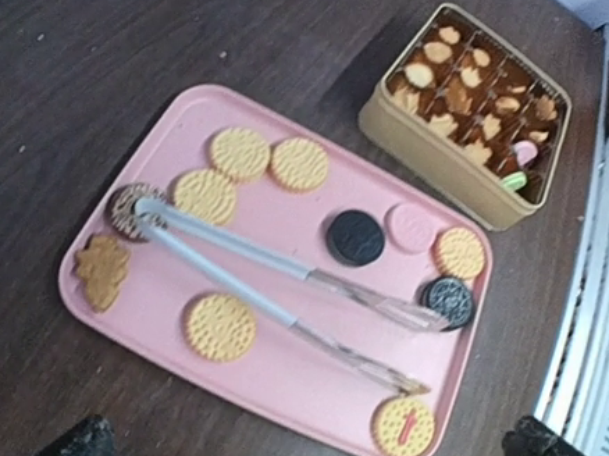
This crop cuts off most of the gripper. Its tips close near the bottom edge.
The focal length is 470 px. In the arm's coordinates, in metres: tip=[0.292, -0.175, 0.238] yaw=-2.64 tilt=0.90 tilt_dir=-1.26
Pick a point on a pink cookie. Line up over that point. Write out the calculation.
Pink cookie: pixel (410, 228)
Spot straight below the gripper: (229, 426)
Gap right in the image ≈ 0.141 m
Gap up in the image ≈ 0.162 m
Image right, in the arm's axes = (cos(yaw), sin(yaw)) = (cos(-2.64), sin(-2.64)) = (-0.877, -0.481)
Image up, in the arm's axes = (-sin(yaw), cos(yaw)) = (0.481, -0.877)
Move = gap right * image right + gap up * image up = 0.141 * (-0.877, -0.481) + 0.162 * (0.481, -0.877) = (-0.046, -0.210) m
Target = tip + move = (0.292, -0.175) + (-0.046, -0.210) = (0.246, -0.385) m
Distance to move = sqrt((-0.046)^2 + (-0.210)^2) = 0.215 m
Lined up before the move (within 0.02 m)? 0.215 >= 0.02, so no
